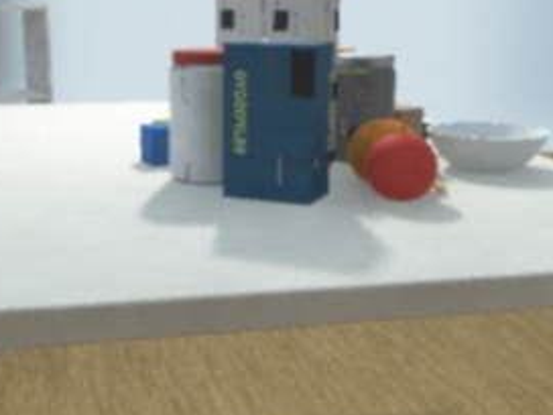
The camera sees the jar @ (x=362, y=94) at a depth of 43.7 in.
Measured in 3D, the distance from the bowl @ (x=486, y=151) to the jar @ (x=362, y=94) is 6.5 in.
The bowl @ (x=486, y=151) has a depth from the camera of 41.2 in.
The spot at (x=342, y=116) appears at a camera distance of 44.4 in.
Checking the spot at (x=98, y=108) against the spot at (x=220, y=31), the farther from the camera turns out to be the spot at (x=98, y=108).
